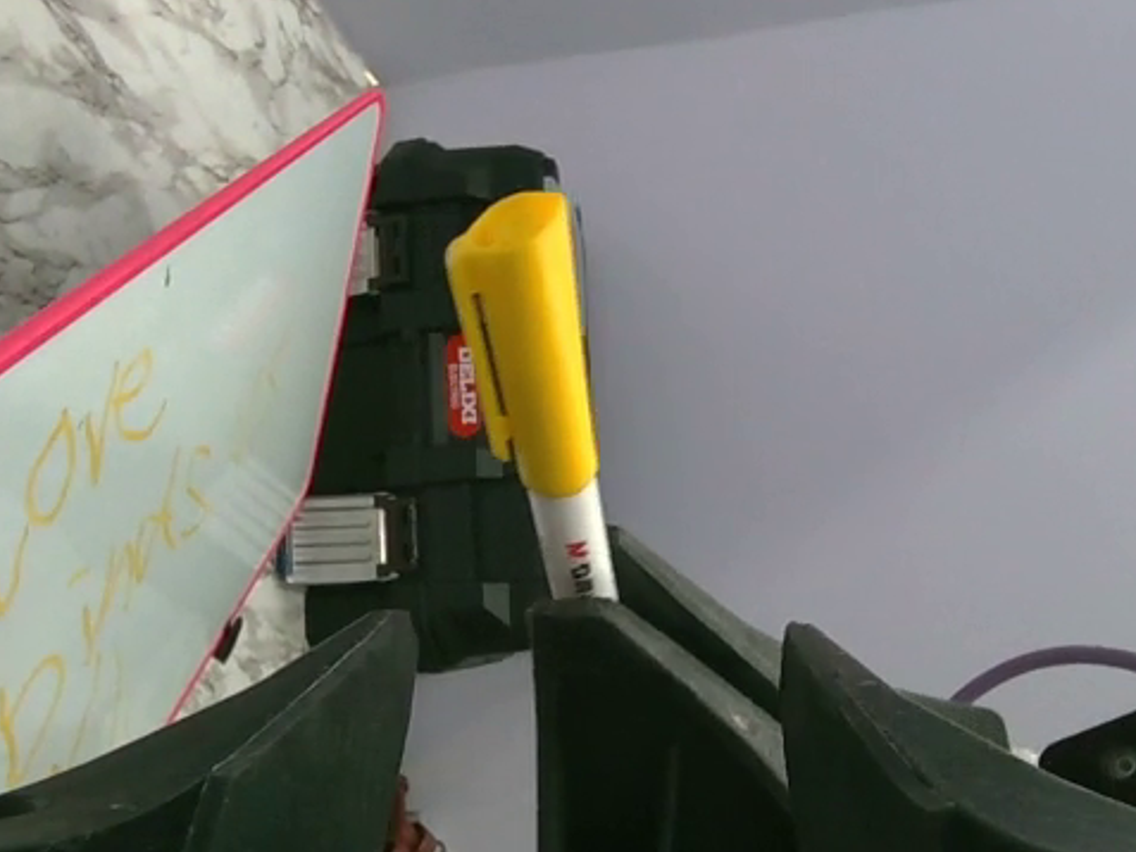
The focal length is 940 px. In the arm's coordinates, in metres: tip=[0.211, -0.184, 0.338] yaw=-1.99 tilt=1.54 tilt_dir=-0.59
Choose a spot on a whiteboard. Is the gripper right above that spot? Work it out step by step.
Whiteboard: pixel (77, 505)
Where the gripper would land: (585, 645)
Error right in the image ~ 0.086 m, ignoring height (the point only appears left of the landing spot because of the viewpoint)
Error up in the image ~ 0.097 m
Image right, in the arm's axes = (cos(yaw), sin(yaw)) = (cos(-1.99), sin(-1.99)) = (-0.407, -0.913)
Image up, in the arm's axes = (-sin(yaw), cos(yaw)) = (0.913, -0.407)
Move = error right * image right + error up * image up = 0.086 * (-0.407, -0.913) + 0.097 * (0.913, -0.407) = (0.054, -0.118) m
Goal = tip + move = (0.211, -0.184) + (0.054, -0.118) = (0.265, -0.302) m
Distance to move = sqrt(0.054**2 + (-0.118)**2) = 0.130 m
Lined up (within 0.02 m)? 0.130 >= 0.02, so no
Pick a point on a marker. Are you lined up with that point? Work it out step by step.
Marker: pixel (510, 265)
Where the gripper would land: (585, 645)
Error right in the image ~ -0.062 m
Error up in the image ~ 0.022 m
Image right, in the arm's axes = (cos(yaw), sin(yaw)) = (cos(-1.99), sin(-1.99)) = (-0.407, -0.913)
Image up, in the arm's axes = (-sin(yaw), cos(yaw)) = (0.913, -0.407)
Move = error right * image right + error up * image up = -0.062 * (-0.407, -0.913) + 0.022 * (0.913, -0.407) = (0.045, 0.048) m
Goal = tip + move = (0.211, -0.184) + (0.045, 0.048) = (0.256, -0.136) m
Distance to move = sqrt(0.045**2 + 0.048**2) = 0.066 m
Lined up (within 0.02 m)? 0.066 >= 0.02, so no
